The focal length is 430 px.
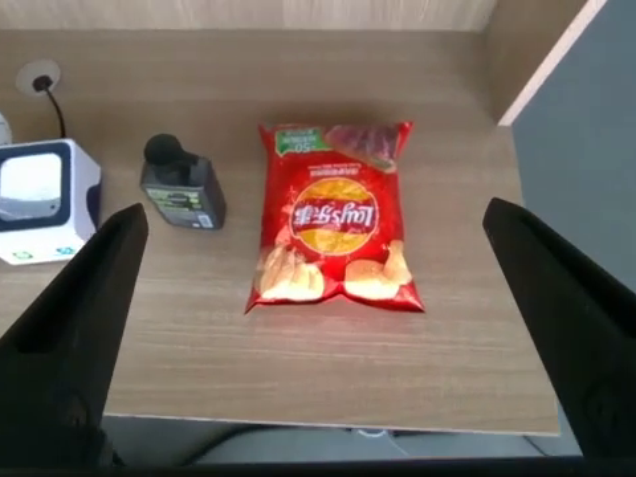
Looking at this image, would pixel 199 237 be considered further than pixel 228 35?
No

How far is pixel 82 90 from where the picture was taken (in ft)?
1.748

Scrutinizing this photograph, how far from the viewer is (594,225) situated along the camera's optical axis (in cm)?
129.4

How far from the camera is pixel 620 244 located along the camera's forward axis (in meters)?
1.277

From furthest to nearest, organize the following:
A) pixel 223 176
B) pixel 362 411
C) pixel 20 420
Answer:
pixel 223 176 → pixel 362 411 → pixel 20 420

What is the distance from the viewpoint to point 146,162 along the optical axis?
351mm

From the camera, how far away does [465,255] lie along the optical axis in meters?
0.481

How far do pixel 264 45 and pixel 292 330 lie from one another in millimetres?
372

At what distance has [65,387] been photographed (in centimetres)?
7.2

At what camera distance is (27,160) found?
1.378 feet

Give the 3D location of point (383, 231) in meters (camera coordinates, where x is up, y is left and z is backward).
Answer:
(0.007, -0.060, -0.413)

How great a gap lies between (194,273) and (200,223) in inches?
2.14

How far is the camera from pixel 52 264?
452 mm

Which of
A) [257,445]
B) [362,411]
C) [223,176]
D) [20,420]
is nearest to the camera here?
[20,420]

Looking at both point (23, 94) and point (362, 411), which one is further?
point (23, 94)

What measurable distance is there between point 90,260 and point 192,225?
0.377 meters

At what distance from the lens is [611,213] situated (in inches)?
51.33

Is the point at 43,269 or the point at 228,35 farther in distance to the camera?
the point at 228,35

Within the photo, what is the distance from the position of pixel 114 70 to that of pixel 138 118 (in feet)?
0.282

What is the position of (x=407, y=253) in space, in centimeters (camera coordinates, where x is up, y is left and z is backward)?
(-1.6, -9.5, -47.8)

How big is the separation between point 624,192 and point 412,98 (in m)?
1.090

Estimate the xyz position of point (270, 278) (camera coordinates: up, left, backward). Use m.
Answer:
(-0.038, 0.045, -0.405)

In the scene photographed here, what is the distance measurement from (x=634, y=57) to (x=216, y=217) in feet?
5.279
